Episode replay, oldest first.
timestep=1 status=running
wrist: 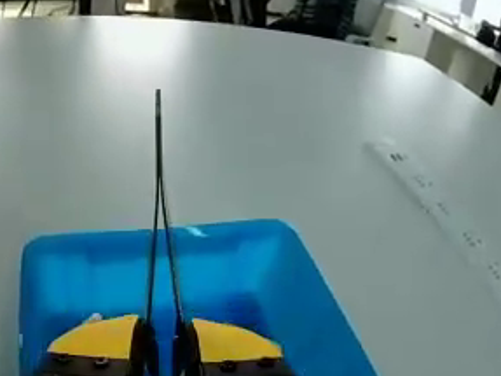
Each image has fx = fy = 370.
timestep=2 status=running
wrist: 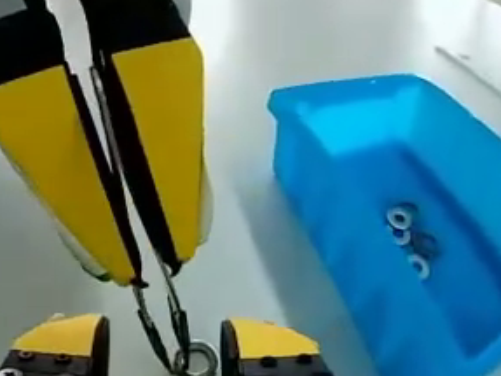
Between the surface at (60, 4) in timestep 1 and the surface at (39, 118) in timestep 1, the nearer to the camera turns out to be the surface at (39, 118) in timestep 1.
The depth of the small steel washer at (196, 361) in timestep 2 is 13.8 centimetres.
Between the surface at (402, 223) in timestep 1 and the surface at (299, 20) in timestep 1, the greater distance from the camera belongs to the surface at (299, 20) in timestep 1.
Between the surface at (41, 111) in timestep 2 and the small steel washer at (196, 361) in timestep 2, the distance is 11.5 centimetres.
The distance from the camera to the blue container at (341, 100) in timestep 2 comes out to 21.1 centimetres.
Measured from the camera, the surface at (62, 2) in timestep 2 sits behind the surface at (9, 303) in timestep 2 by 39.5 centimetres.
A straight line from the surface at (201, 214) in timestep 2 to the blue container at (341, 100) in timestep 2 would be 16.1 centimetres long.
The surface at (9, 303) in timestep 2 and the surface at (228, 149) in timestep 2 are 16.1 centimetres apart.
